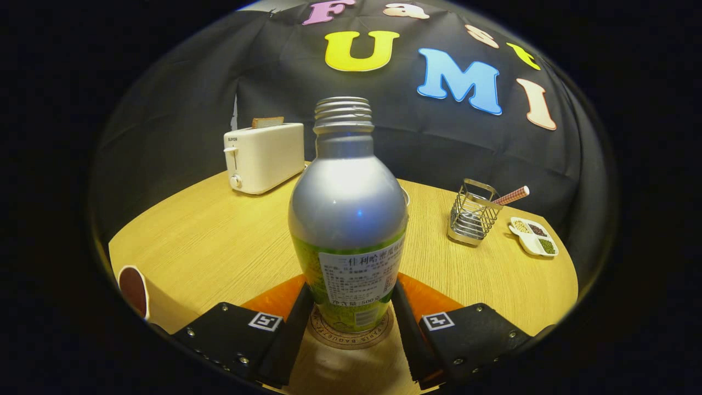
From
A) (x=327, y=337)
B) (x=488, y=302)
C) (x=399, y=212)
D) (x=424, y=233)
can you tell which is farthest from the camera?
(x=424, y=233)

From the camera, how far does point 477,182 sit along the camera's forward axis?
0.28m

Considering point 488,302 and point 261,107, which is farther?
point 261,107

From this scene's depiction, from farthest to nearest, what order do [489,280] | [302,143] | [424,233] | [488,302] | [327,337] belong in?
[302,143] → [424,233] → [489,280] → [488,302] → [327,337]

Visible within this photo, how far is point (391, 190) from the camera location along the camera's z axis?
8.0cm

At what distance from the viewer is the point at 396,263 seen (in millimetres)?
94

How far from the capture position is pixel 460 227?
0.27 meters

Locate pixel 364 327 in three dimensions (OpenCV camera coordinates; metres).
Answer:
(0.008, 0.114, 0.113)

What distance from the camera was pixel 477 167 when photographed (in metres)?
0.50

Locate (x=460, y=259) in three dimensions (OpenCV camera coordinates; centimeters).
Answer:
(16.1, 9.5, 23.0)

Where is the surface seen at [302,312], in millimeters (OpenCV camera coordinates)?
(-33, 77, 89)

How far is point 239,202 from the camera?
1.078ft

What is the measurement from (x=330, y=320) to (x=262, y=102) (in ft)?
3.13

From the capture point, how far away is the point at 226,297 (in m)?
0.15

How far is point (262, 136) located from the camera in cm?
31.6

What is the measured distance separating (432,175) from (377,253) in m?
0.58

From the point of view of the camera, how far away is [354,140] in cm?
7.5

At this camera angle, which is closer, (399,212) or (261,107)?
(399,212)

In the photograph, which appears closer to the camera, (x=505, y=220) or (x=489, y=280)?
(x=489, y=280)

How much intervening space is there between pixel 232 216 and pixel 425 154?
590mm

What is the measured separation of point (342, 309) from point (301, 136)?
0.48 m

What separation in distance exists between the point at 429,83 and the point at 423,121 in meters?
0.18

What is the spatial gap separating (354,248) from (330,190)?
0.096 feet
